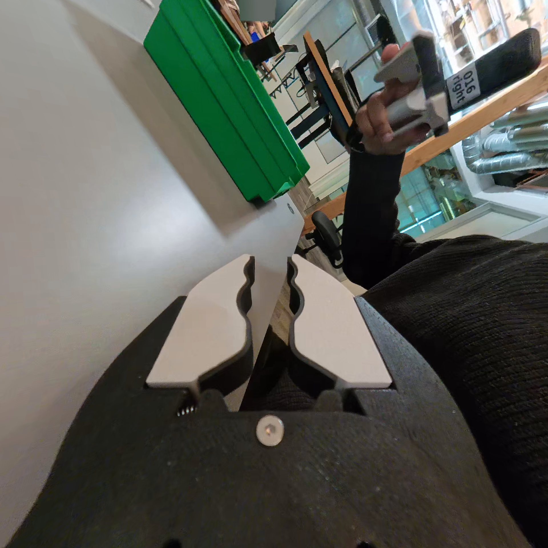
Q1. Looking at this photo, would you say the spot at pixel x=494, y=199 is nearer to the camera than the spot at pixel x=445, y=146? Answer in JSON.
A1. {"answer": false}

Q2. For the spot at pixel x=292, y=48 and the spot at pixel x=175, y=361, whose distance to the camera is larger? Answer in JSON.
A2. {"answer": "spot at pixel x=292, y=48"}

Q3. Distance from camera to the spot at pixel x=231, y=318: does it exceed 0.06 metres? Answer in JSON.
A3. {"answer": true}

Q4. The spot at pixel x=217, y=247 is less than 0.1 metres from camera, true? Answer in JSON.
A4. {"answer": false}

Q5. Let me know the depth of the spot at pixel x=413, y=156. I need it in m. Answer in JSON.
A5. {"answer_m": 2.44}

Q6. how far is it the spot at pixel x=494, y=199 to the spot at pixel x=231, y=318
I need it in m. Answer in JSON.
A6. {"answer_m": 4.54}

